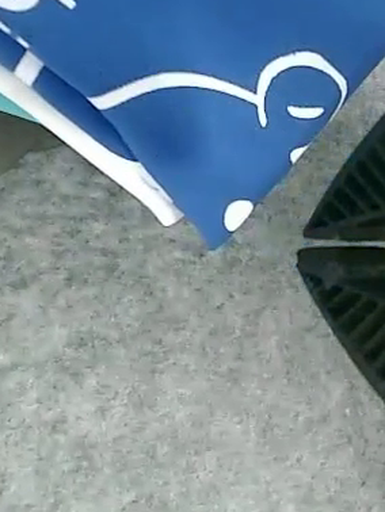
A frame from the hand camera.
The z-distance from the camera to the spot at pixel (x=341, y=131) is 235 millimeters.
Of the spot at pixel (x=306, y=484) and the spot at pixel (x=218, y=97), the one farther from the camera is the spot at pixel (x=306, y=484).
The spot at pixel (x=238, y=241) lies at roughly 223 millimeters from the camera.
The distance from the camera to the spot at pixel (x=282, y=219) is 229 millimeters.
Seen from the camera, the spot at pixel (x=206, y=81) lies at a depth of 151 millimeters.
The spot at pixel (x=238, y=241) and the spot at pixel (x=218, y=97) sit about 80 millimeters from each other.
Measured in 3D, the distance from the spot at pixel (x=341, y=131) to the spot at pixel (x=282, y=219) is 43 millimeters.
